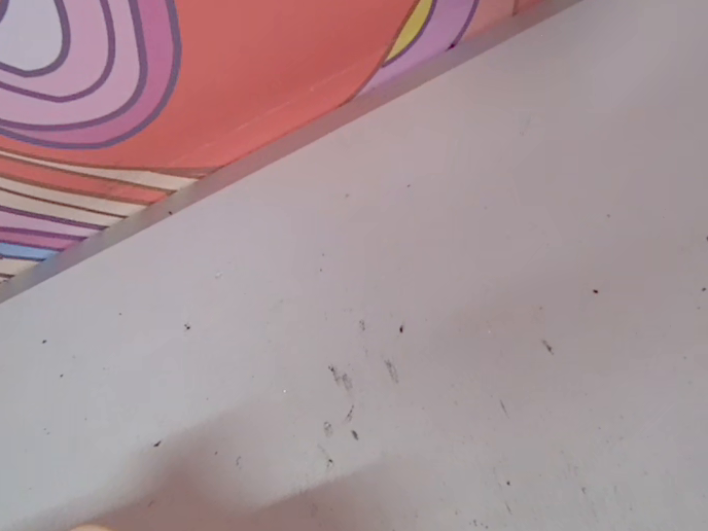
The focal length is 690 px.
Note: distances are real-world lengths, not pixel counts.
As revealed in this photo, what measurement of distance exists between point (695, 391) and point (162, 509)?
255 millimetres

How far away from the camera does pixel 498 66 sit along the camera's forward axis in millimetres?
409

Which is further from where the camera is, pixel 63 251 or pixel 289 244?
pixel 63 251

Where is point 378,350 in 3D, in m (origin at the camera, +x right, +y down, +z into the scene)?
(0.012, 0.041, 0.345)

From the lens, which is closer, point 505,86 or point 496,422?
point 496,422

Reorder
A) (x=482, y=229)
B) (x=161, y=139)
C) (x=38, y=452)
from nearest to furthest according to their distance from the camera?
(x=482, y=229) → (x=38, y=452) → (x=161, y=139)

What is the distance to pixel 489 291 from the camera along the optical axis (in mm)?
338

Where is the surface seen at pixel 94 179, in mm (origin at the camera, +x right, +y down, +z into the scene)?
(-176, -52, 472)

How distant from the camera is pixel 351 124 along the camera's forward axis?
0.430 m

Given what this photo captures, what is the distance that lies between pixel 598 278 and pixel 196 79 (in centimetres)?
26.5

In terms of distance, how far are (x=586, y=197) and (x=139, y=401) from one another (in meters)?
0.260

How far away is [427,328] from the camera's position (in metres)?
0.341

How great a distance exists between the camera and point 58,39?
0.401 m

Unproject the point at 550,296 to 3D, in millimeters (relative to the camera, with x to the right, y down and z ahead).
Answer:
(91, 15, 325)

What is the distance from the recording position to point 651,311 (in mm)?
303

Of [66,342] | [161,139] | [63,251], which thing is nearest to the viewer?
[66,342]

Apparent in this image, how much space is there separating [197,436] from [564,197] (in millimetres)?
221

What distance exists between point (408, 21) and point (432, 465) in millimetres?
260

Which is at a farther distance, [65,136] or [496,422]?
[65,136]

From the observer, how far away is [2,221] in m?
0.479

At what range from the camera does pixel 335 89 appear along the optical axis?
460mm

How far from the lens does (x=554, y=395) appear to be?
0.300 m

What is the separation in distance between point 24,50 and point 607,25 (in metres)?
0.327
